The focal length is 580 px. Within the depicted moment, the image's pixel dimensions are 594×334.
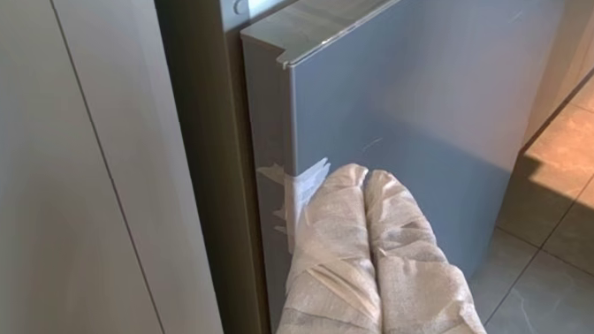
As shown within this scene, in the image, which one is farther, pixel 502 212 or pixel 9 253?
pixel 502 212

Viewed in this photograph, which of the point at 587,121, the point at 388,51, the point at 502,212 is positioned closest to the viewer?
the point at 388,51

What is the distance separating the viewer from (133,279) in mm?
488

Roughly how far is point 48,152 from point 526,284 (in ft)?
3.60

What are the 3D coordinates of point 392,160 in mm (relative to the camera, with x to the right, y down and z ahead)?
(95, -6, 583)

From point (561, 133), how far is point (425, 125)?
3.760ft

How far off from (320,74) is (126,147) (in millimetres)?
148

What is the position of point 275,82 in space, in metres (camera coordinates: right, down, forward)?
(-0.015, -0.058, 0.411)

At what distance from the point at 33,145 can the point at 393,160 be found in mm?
345

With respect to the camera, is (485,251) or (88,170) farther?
(485,251)

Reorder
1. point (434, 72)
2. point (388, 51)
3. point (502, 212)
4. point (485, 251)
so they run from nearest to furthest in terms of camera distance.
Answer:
point (388, 51)
point (434, 72)
point (485, 251)
point (502, 212)

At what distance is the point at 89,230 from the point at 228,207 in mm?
148

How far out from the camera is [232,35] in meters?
0.43

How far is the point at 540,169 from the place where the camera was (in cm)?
148.6

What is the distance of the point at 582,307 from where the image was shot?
117.1 cm

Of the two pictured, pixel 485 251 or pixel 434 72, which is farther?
pixel 485 251

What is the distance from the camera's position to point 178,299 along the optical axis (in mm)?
553

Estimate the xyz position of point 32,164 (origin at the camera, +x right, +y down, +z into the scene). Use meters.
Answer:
(-0.165, -0.001, 0.365)

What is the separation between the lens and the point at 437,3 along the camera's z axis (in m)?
0.52

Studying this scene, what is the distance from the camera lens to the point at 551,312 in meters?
1.16

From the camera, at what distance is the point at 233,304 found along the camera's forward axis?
0.66 m

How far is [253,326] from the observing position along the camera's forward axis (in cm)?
66.9

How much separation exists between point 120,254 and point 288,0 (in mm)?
240
